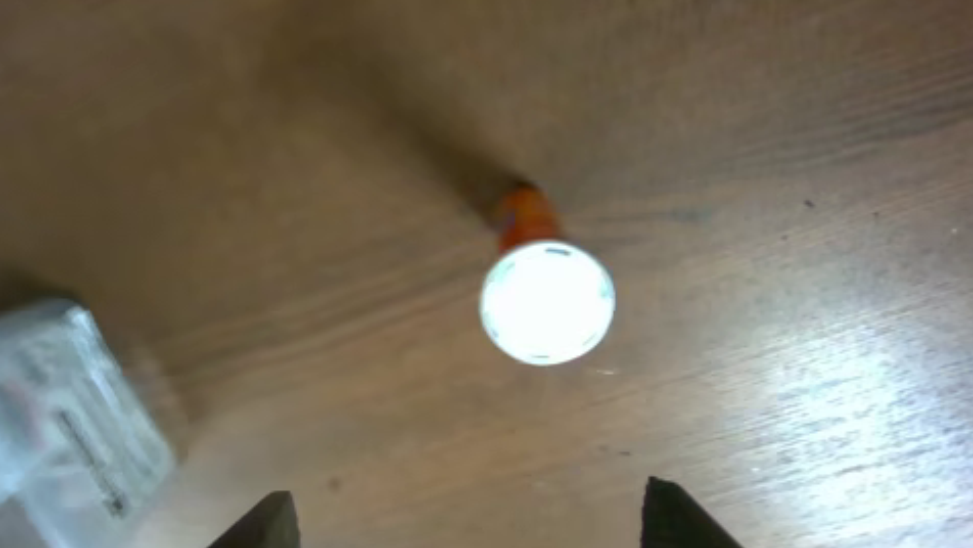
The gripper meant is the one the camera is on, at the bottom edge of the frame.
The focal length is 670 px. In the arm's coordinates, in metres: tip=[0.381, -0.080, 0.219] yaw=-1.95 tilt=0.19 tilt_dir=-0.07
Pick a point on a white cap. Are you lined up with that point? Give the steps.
White cap: at (546, 289)
Where the gripper would land: (475, 240)
Gap right in the image ≈ 0.022 m
Gap up in the image ≈ 0.013 m, ignoring height (the point only appears below the landing spot because of the viewpoint)
Image right, in the arm's axes = (cos(yaw), sin(yaw)) = (cos(-1.95), sin(-1.95)) = (-0.370, -0.929)
Image up, in the arm's axes = (-sin(yaw), cos(yaw)) = (0.929, -0.370)
Move = gap right · image right + gap up · image up = 0.022 · (-0.370, -0.929) + 0.013 · (0.929, -0.370) = (0.004, -0.025) m
Target = tip + move = (0.381, -0.080) + (0.004, -0.025) = (0.385, -0.105) m
Distance to move = √(0.004² + (-0.025)²) = 0.025 m
Lined up (within 0.02 m)? 0.025 ≥ 0.02, so no
